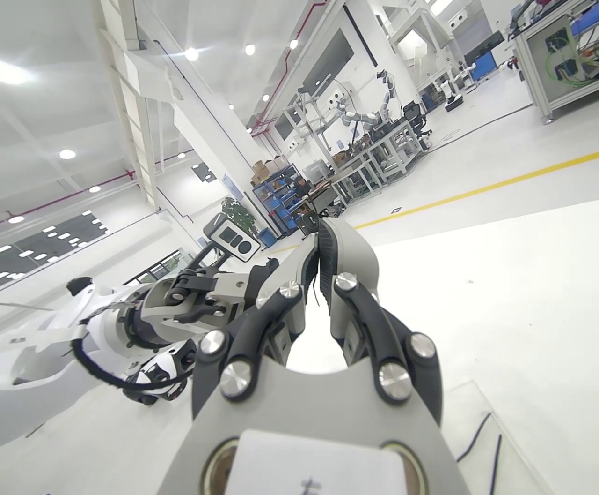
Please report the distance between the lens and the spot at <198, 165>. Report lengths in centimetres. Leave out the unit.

646.3

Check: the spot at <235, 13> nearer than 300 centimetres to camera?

no

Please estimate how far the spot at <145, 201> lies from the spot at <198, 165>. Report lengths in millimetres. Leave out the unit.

2063

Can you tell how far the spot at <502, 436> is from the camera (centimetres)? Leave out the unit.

19.4

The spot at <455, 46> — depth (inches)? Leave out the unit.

198.3

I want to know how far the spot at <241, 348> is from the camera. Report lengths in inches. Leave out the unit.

2.6

